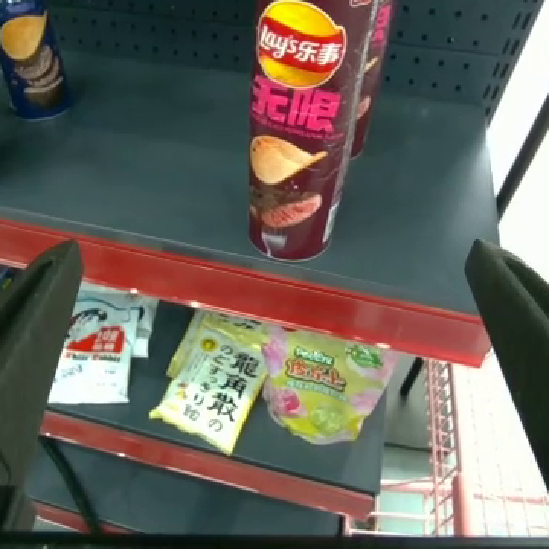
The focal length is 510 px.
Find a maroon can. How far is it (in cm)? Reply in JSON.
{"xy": [314, 32], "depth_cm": 24.9}
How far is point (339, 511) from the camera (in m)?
0.700
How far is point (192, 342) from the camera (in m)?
0.800
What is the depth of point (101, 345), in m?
0.779
